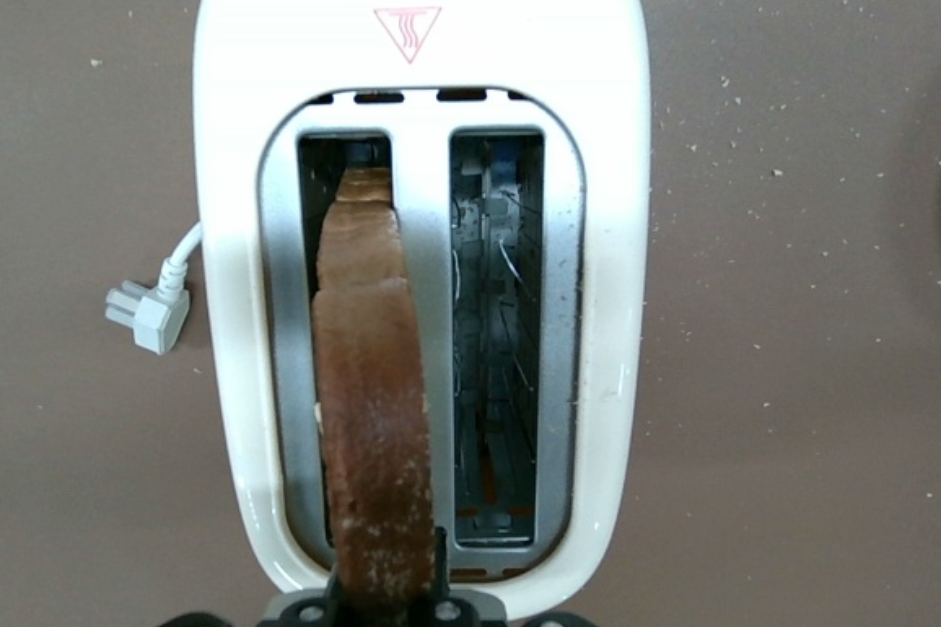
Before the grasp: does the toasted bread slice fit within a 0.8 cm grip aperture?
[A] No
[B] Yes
A
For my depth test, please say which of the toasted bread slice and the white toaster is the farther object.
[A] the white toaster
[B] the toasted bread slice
A
